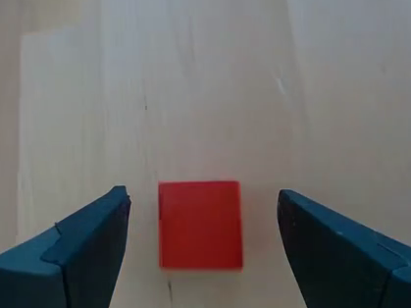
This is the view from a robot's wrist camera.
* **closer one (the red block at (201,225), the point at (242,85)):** the red block at (201,225)
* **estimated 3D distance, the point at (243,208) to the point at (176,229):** 35mm
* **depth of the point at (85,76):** 160mm
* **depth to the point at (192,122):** 150mm
